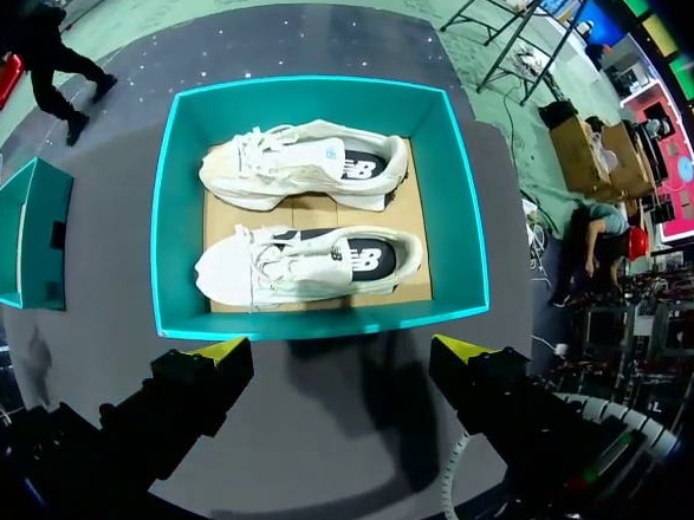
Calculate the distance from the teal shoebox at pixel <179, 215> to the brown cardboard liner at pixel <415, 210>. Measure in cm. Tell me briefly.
Close to 35.1 cm.
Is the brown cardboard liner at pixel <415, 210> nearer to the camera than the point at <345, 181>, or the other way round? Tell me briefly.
The closer one is the point at <345, 181>.
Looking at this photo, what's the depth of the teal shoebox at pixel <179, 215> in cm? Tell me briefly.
26.0 cm, roughly.
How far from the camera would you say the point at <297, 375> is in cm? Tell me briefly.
I'd estimate 35.1 cm.
